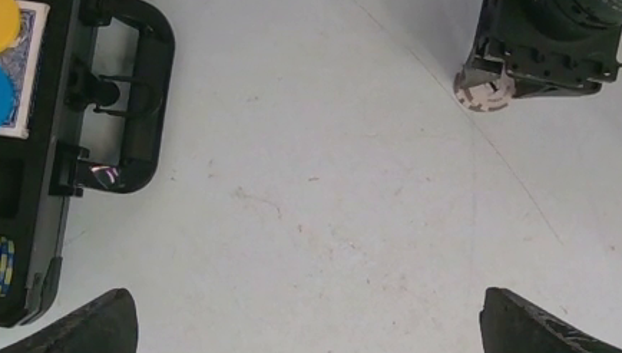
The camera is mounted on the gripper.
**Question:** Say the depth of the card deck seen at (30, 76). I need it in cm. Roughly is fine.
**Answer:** 41 centimeters

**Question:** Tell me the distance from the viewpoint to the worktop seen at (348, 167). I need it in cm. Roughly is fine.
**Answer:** 46 centimeters

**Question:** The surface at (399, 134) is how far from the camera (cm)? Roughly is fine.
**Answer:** 46 centimeters

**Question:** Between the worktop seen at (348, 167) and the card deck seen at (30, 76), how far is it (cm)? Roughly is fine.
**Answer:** 22 centimeters

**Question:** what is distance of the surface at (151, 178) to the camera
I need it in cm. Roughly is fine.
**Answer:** 44 centimeters

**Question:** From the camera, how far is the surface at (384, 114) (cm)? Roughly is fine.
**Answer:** 47 centimeters

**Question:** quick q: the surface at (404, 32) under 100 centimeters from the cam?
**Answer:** yes

